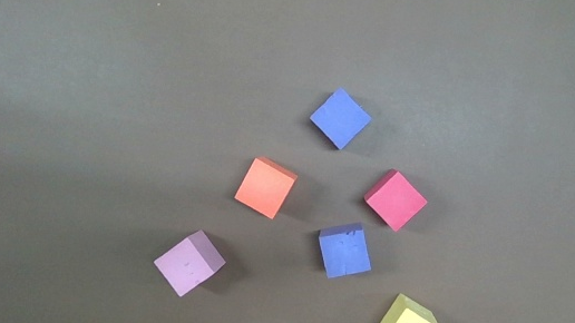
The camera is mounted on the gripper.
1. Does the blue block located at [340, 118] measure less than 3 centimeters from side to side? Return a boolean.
False
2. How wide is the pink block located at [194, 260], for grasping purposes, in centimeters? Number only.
7.6
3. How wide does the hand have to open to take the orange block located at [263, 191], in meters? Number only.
0.060
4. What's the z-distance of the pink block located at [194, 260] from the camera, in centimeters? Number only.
58.3
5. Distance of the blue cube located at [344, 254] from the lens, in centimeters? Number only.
59.1
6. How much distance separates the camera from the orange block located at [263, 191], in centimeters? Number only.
57.6
